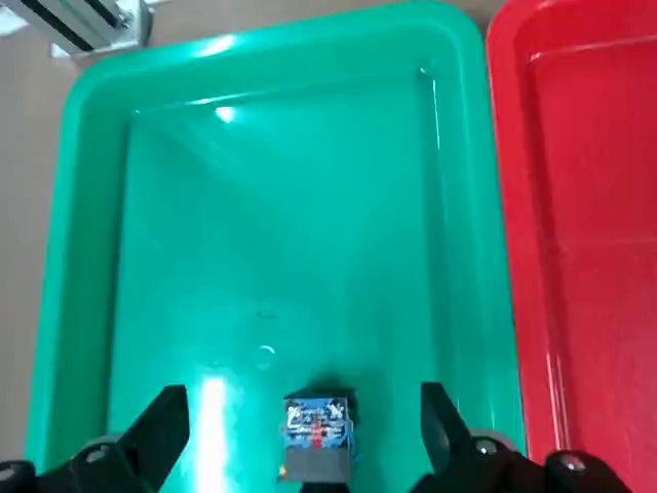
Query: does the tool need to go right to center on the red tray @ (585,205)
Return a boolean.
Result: True
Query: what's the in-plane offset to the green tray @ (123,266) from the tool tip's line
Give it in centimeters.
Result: left: 12.8, then up: 3.0
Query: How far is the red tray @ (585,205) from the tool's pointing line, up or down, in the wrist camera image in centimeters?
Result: up: 7.0
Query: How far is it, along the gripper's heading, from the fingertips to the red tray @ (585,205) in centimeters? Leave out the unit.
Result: 6.3
